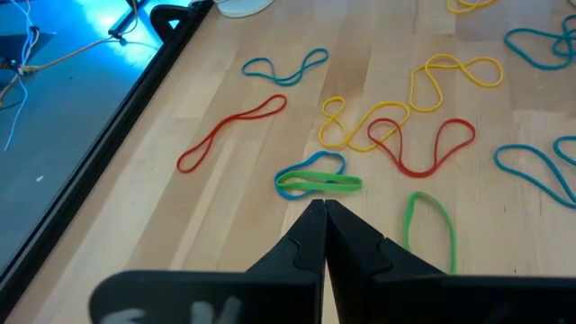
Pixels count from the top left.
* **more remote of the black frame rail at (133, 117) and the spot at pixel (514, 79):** The black frame rail at (133, 117).
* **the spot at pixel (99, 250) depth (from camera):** 11 inches.
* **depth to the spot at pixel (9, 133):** 81 inches.
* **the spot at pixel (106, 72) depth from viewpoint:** 87 inches.
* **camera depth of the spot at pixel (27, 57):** 105 inches.
